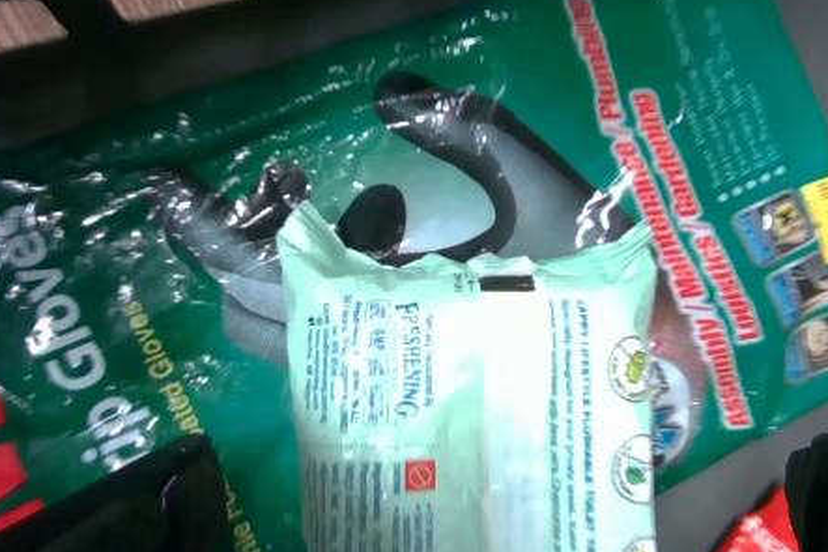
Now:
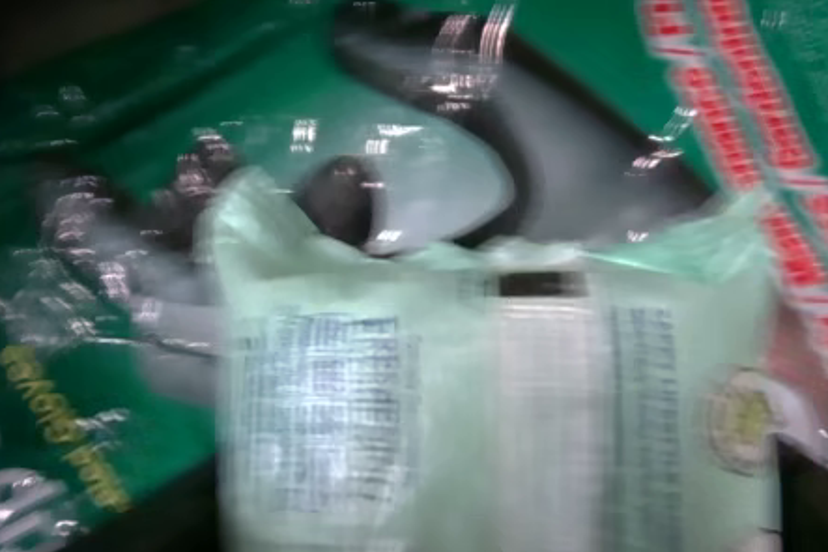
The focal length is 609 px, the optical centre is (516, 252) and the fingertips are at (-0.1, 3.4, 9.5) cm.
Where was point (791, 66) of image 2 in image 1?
[687, 146]
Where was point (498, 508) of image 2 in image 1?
[483, 420]
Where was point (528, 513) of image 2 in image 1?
[501, 424]
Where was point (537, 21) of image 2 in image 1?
[520, 102]
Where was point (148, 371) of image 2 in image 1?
[230, 327]
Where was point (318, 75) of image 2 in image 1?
[366, 124]
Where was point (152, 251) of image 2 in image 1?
[234, 240]
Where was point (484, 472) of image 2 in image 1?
[475, 399]
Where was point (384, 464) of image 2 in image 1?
[411, 394]
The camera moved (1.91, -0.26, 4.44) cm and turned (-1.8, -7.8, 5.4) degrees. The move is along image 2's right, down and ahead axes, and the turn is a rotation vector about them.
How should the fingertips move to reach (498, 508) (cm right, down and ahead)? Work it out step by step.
In image 1: (483, 420)
Lens distortion: small
Corrected for the turn = (483, 420) rotated by (1.8, 7.8, -5.4) degrees = (581, 399)
Parallax in y = 399 - 508 = -109 px
Pixels from centre = 399 - 252 = 147 px
Depth = (focal length · move down - pixels from centre · move ahead) / parallax = (609 · (-0.26) - 147 · 4.44) / (-109) = (-158.34 - 652.68) / (-109) = -811.02 / (-109) = 7.4 cm
Right of the camera = (x - centre x) · depth / focal length = (498 - 516) · 7.4 / 609 = -0.2 cm
Down from the camera = (y - centre y) · depth / focal length = (508 - 252) · 7.4 / 609 = 3.1 cm
From the fingertips = (right, down, depth) - fingertips = (-0.2, 3.1, 7.4) - (-0.1, 3.4, 9.5) = (-0.1, -0.3, -2.1) cm
Between the fingers? maybe
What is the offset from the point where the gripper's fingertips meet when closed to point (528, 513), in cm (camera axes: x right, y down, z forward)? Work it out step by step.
In image 1: (501, 424)
Lens distortion: small
Corrected for the turn = (501, 424) rotated by (1.8, 7.8, -5.4) degrees = (599, 401)
Parallax in y = 401 - 513 = -112 px
Pixels from centre = 401 - 252 = 149 px
Depth = (focal length · move down - pixels from centre · move ahead) / parallax = (609 · (-0.26) - 149 · 4.44) / (-112) = (-158.34 - 661.56) / (-112) = -819.9 / (-112) = 7.3 cm
Right of the camera = (x - centre x) · depth / focal length = (528 - 516) · 7.3 / 609 = 0.1 cm
Down from the camera = (y - centre y) · depth / focal length = (513 - 252) · 7.3 / 609 = 3.1 cm
From the fingertips = (right, down, depth) - fingertips = (0.1, 3.1, 7.3) - (-0.1, 3.4, 9.5) = (0.2, -0.3, -2.2) cm
Between the fingers? maybe
